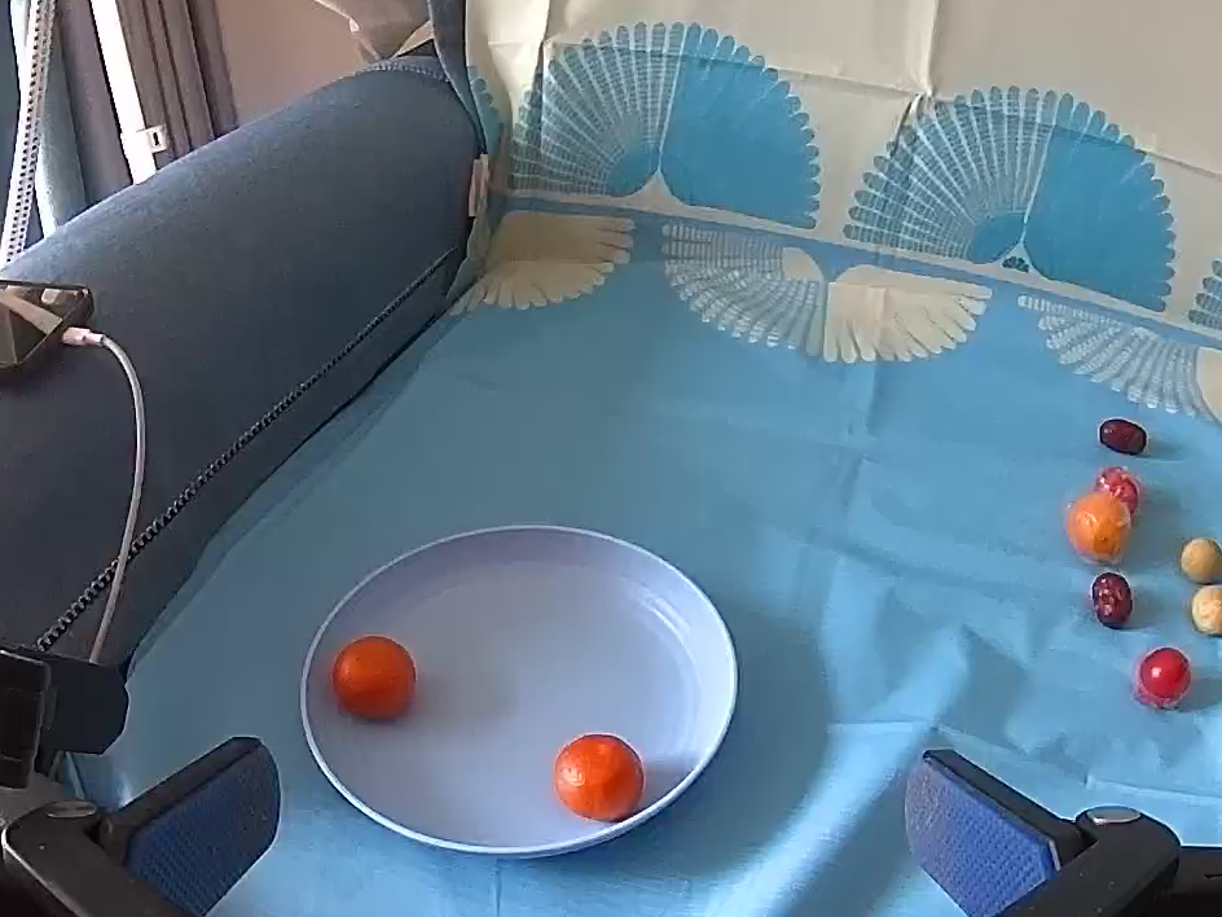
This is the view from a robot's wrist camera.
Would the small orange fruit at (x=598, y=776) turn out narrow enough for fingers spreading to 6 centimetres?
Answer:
yes
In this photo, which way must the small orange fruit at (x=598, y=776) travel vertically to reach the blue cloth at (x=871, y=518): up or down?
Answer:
up
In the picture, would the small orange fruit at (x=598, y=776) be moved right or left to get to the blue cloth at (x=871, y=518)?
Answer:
right
